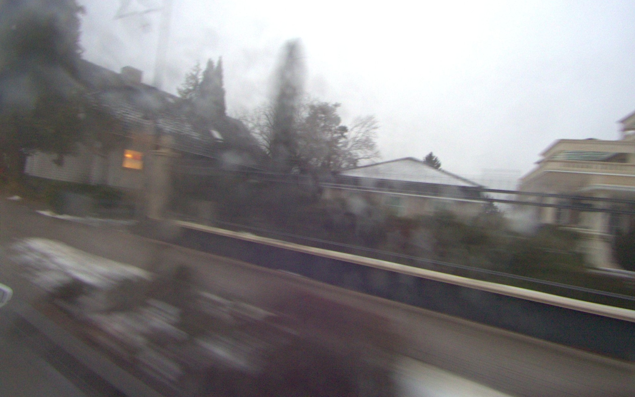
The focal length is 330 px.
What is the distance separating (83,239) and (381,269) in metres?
6.62

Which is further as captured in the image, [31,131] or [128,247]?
[31,131]

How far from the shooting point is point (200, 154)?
2052cm

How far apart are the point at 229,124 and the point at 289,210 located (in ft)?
71.1

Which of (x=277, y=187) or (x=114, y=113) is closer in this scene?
(x=277, y=187)

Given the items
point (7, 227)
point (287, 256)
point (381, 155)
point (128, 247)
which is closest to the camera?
point (287, 256)

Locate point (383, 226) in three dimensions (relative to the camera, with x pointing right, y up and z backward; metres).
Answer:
(1.52, -0.42, -7.68)

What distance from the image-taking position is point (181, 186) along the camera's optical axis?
30.3 ft

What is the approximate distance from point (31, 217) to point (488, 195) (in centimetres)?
1203

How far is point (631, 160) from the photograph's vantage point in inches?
825

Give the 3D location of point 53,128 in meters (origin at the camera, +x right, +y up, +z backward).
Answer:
(-10.66, 3.04, -13.10)

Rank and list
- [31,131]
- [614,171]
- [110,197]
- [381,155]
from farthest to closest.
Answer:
1. [381,155]
2. [614,171]
3. [31,131]
4. [110,197]

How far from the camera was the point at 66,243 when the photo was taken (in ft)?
21.5

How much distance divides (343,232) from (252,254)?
2300 millimetres

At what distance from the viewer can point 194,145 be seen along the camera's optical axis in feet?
68.7

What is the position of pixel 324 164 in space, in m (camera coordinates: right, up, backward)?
(0.37, 2.68, -21.19)

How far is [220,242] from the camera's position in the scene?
730 cm

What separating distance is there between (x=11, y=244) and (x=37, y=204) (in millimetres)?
9124

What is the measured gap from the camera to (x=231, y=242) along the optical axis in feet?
23.3

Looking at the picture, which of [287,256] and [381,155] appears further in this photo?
[381,155]

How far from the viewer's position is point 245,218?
11.4m

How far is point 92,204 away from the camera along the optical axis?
1104 centimetres

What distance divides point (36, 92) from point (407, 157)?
18.8 meters
